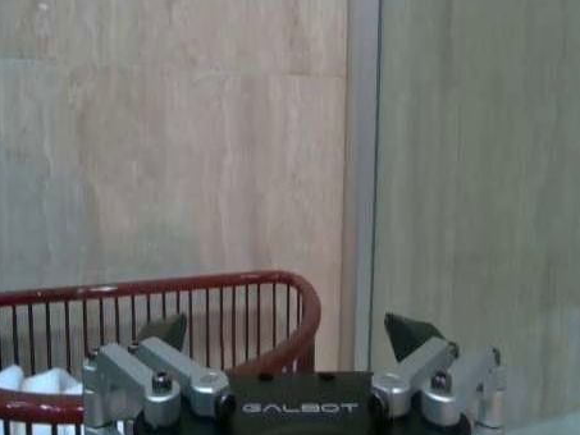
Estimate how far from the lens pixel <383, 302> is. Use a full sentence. Pixel <383, 302> lies at roughly 58.9 centimeters from the camera.
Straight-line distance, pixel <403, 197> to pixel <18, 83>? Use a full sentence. Pixel <403, 197> and pixel <18, 83> are 48.8 centimeters apart.
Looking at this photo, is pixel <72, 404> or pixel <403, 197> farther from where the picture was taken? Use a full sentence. Depth comparison of pixel <72, 404> and pixel <403, 197>: the farther is pixel <403, 197>.
